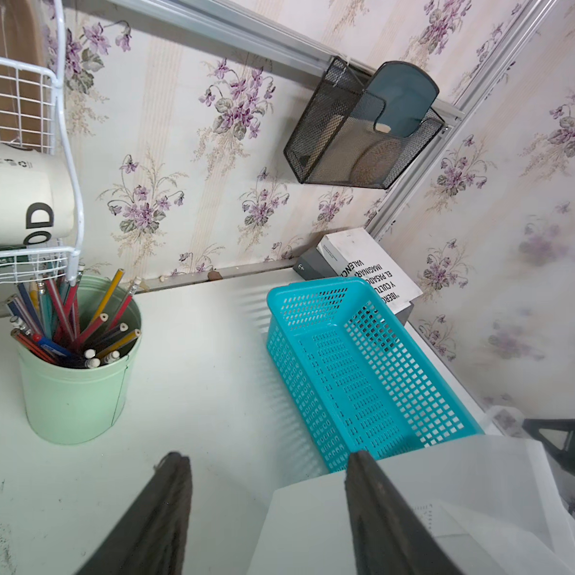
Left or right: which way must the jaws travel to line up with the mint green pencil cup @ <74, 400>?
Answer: left
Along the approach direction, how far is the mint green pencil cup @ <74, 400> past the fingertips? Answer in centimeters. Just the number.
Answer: 15.8
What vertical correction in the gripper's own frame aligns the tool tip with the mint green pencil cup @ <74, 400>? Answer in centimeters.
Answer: 13.6 down
